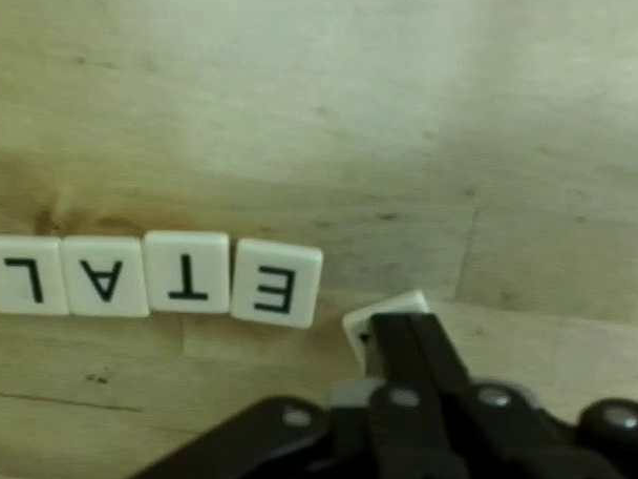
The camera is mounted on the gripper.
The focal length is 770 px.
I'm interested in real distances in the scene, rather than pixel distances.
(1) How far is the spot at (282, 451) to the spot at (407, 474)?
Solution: The distance from the spot at (282, 451) to the spot at (407, 474) is 2.0 centimetres.
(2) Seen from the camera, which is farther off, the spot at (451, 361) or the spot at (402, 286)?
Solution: Comparing the spot at (451, 361) with the spot at (402, 286), the object at greater depth is the spot at (402, 286).
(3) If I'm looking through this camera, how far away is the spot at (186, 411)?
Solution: From the look of it, the spot at (186, 411) is 18.9 centimetres from the camera.
